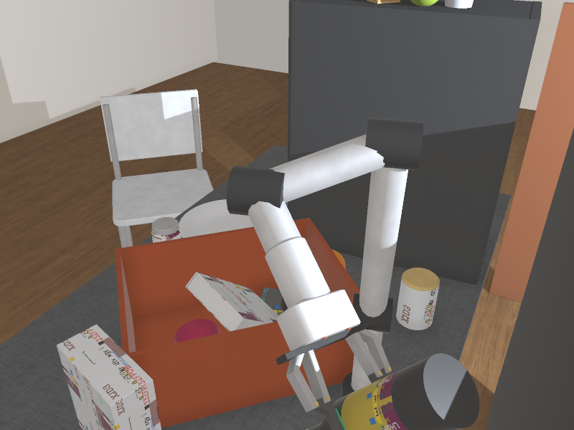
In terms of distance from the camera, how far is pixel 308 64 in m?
1.121

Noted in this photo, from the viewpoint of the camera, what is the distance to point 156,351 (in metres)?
0.792

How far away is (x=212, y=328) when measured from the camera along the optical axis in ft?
3.179

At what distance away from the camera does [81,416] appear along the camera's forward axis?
81.8cm

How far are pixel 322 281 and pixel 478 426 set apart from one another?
5.261 feet

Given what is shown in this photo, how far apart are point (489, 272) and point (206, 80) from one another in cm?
373.7

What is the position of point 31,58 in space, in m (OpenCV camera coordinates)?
(-1.950, -1.195, 4.043)

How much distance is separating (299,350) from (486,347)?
1.912 meters

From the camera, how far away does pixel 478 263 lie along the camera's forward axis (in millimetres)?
1184

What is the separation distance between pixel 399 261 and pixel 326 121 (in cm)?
37.8

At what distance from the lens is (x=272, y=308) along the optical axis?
1.084m

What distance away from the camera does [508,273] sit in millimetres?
2399

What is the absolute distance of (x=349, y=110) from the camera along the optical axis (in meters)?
1.133

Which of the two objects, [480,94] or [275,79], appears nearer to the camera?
[480,94]

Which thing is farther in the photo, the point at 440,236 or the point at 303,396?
the point at 440,236

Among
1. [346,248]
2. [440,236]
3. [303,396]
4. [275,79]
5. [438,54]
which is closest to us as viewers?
[303,396]

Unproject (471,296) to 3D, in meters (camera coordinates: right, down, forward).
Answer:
(0.408, 0.181, 1.176)

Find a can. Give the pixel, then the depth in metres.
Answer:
(417, 298), 1.035 metres
